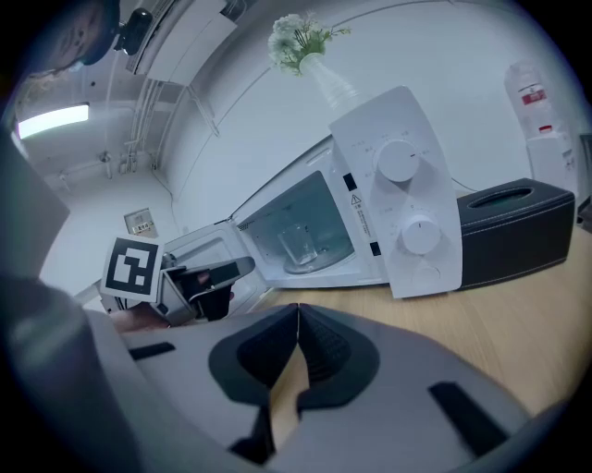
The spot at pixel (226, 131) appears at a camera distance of 109 centimetres.
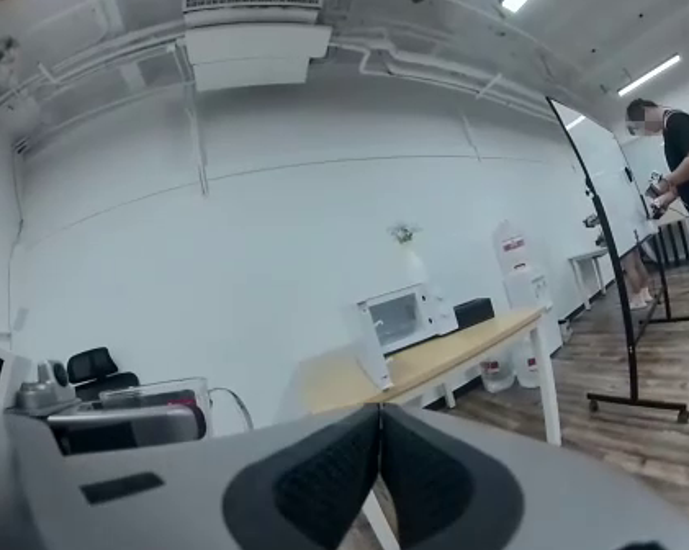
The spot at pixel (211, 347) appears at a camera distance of 150 centimetres.
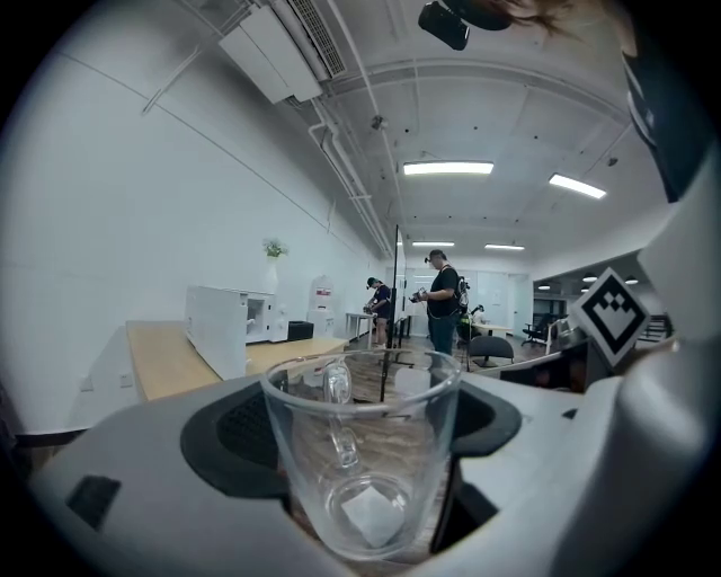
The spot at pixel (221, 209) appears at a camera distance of 110 centimetres.
